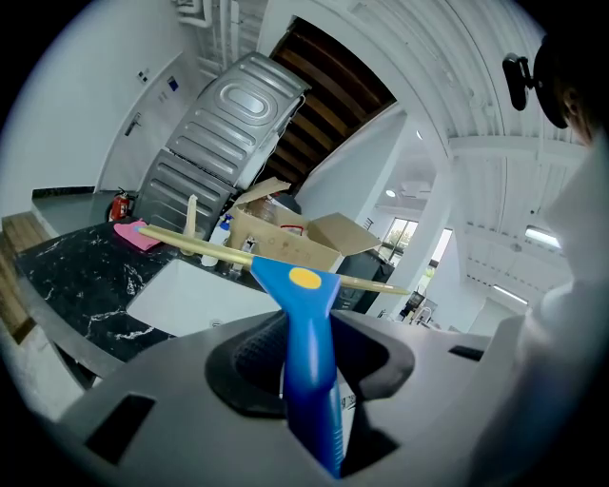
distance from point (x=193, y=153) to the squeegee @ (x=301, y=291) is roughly 88.8 centimetres
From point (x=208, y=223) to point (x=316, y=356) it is 84.2 centimetres.
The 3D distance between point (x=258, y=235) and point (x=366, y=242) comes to 57.8 centimetres.
